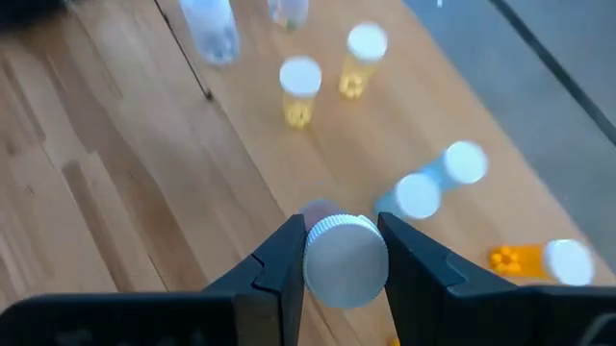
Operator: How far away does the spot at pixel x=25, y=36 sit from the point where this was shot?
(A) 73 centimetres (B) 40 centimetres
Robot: B
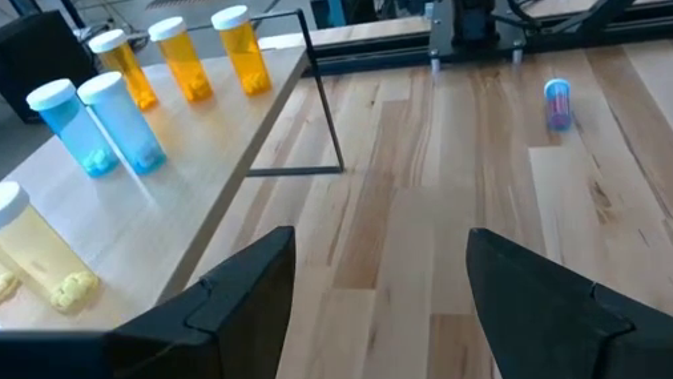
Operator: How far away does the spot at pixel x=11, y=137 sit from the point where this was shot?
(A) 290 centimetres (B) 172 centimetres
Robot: A
